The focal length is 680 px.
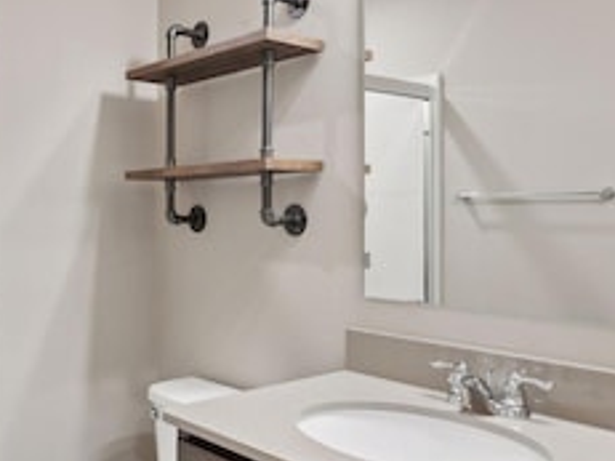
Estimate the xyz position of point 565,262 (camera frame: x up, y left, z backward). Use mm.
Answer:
(-57, -442, -1378)

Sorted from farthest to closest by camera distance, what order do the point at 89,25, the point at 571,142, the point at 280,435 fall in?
the point at 89,25 > the point at 571,142 > the point at 280,435

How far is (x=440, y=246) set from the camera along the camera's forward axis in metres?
1.54

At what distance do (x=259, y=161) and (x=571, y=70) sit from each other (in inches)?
26.3

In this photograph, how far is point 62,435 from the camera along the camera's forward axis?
1.94m

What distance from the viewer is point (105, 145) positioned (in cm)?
205

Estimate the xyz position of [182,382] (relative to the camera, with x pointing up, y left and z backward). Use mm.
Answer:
(-445, 378, -1973)

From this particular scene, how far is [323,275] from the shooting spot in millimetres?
1741

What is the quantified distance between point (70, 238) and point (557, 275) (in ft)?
4.26

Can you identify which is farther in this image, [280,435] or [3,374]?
[3,374]

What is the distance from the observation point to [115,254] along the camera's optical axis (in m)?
2.08

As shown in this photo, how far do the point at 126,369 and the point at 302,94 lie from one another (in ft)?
3.35

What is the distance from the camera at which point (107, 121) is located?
2048mm

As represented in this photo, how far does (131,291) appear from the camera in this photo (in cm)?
212

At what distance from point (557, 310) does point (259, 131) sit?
87cm

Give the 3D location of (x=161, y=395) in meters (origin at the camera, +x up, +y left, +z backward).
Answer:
(-0.47, 0.42, -1.89)

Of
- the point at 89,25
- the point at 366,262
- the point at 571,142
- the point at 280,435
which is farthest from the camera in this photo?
the point at 89,25

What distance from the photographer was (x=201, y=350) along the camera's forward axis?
204 centimetres

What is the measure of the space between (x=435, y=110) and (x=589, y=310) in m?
0.49

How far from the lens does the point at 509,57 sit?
1445 mm

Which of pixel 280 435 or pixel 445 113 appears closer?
pixel 280 435

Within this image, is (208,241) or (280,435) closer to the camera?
(280,435)

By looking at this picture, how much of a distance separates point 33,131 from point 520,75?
1.27m
